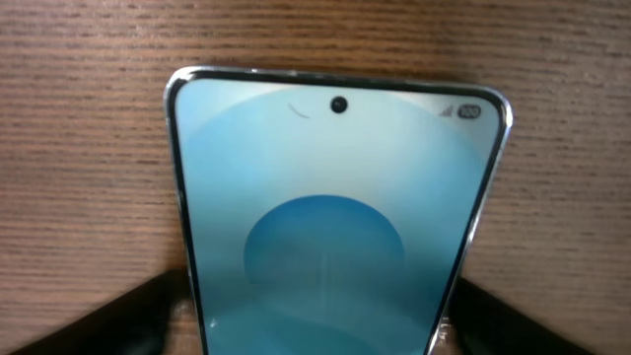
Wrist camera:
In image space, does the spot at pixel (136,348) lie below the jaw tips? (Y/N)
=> Y
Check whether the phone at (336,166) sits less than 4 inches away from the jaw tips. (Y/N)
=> Y
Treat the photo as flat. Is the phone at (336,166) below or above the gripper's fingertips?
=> above
